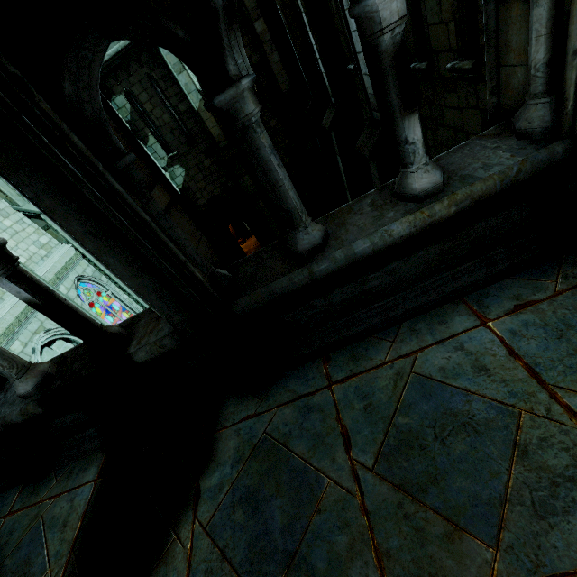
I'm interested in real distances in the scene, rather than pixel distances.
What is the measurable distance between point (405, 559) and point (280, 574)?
0.78m

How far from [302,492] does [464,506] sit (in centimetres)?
103

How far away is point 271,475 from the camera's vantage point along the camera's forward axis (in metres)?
2.26

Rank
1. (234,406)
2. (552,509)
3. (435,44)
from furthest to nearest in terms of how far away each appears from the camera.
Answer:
(435,44) → (234,406) → (552,509)

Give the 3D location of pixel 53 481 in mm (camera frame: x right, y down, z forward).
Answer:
(-2741, 2257, 3367)

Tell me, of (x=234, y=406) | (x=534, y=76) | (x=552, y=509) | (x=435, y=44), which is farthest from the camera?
(x=435, y=44)

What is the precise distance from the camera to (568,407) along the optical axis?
1.73 m

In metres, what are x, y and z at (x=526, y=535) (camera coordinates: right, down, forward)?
(1.21, 1.26, 1.47)

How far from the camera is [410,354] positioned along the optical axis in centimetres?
242

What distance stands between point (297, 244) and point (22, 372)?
3048 mm

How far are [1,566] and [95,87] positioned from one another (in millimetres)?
4459

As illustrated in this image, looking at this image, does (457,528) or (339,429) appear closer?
(457,528)

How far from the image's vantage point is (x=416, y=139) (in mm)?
1987

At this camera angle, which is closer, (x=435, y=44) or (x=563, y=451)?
(x=563, y=451)

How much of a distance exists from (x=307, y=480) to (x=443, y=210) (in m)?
2.20

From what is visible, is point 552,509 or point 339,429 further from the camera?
point 339,429

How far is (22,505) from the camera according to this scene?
3.34m

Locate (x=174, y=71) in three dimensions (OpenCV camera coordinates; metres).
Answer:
(-3.96, -7.53, 10.02)

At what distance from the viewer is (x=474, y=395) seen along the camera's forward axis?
2.00 meters

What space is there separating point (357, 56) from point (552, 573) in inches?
247

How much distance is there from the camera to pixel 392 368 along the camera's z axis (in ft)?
7.92

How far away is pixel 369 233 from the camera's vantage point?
221 centimetres

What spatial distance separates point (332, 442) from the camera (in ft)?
7.30
